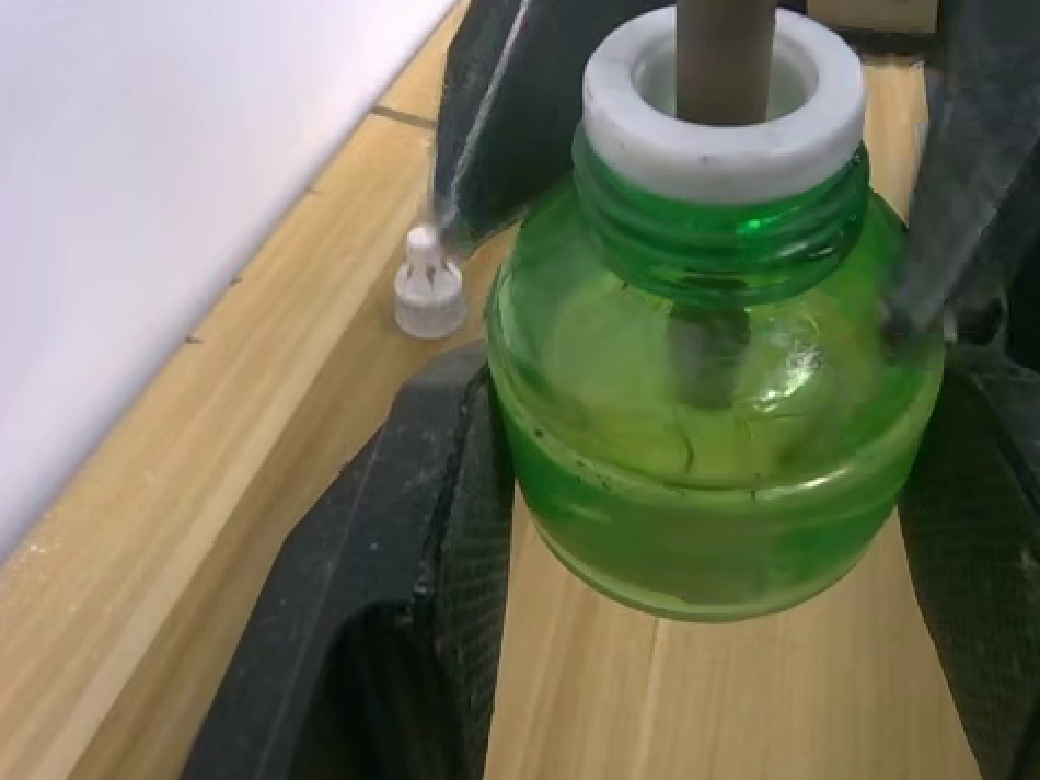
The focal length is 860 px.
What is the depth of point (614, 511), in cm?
7.3
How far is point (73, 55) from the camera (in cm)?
25.3
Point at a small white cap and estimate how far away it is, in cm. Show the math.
Location: (430, 288)
Endpoints: (395, 281), (463, 281)
Size in pixels = 463 − 395 = 68 px
Actual size ≈ 2.5 cm
Depth = focal length × actual size ÷ size in pixels = 860 × 2.5 ÷ 68 = 31.6 cm
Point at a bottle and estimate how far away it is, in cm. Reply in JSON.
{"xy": [714, 430], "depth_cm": 6.8}
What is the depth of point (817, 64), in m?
0.067
